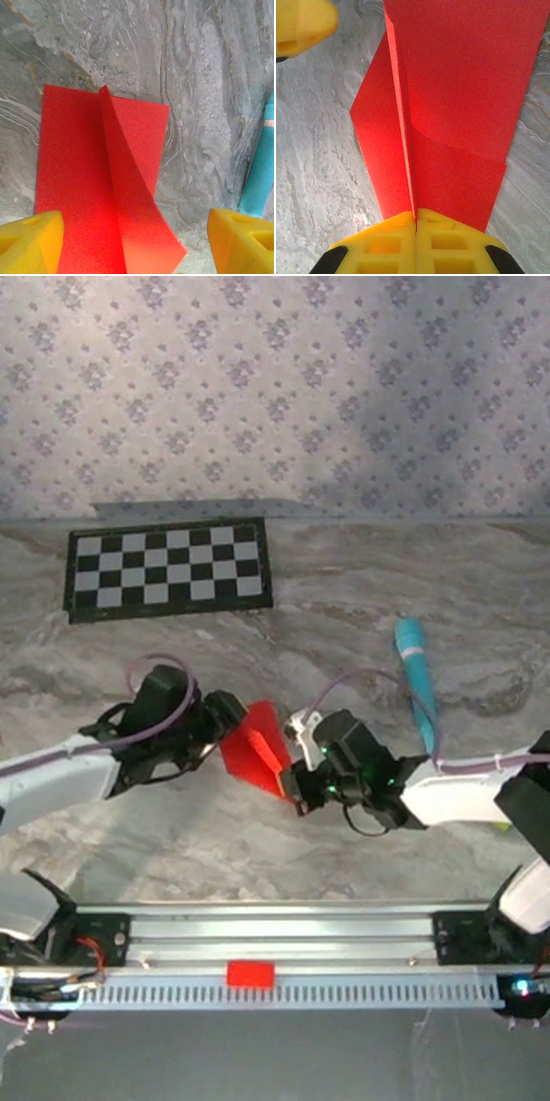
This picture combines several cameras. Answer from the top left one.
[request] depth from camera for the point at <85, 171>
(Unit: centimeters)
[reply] The depth is 13.6 cm.
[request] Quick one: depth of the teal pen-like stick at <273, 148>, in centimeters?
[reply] 32.4 cm or so.
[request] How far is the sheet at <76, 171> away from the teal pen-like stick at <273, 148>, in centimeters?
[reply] Approximately 30.1 cm.
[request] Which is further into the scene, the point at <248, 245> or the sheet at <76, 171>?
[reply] It's the sheet at <76, 171>.
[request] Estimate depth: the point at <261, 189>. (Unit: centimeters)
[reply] It's roughly 32.3 cm from the lens.
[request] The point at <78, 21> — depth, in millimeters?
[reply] Around 120 mm.
